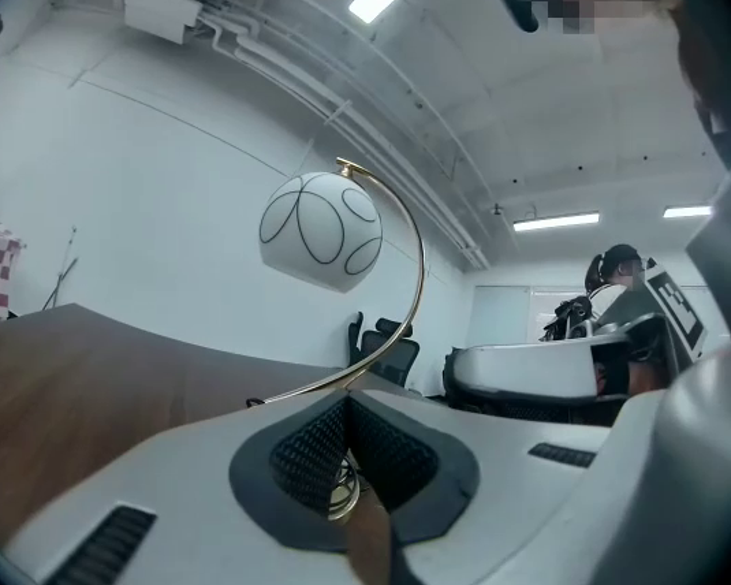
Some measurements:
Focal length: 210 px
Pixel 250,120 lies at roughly 136 cm from the camera.
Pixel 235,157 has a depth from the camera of 133 cm.
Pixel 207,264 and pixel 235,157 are 93 cm apart.
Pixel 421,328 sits 302 cm from the camera.
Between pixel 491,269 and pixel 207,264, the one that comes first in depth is pixel 207,264.
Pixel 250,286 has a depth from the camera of 151 cm.
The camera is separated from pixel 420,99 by 184 cm.
